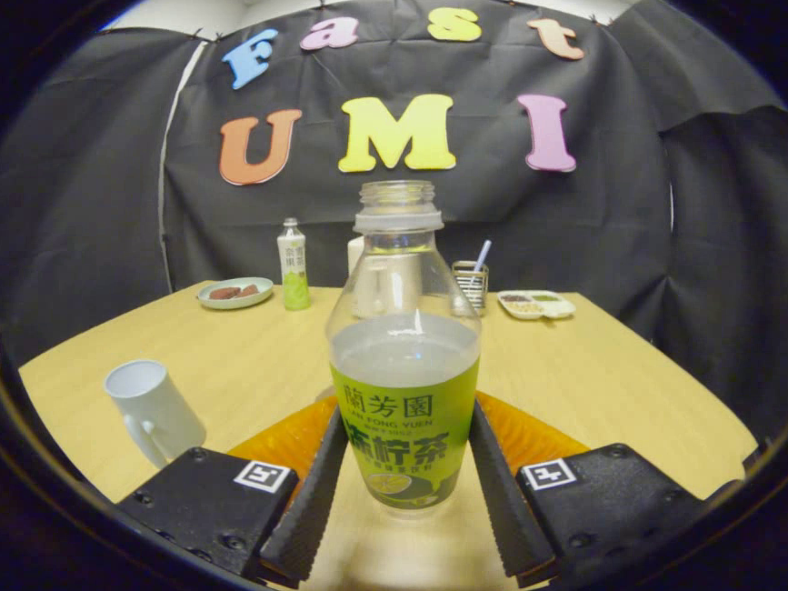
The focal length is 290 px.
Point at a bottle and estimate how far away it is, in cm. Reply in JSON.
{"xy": [403, 342], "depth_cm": 9.6}
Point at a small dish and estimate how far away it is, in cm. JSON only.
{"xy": [529, 305], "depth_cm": 58.2}
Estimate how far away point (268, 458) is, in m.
0.08
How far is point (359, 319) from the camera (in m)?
0.10
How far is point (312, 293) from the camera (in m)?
0.76
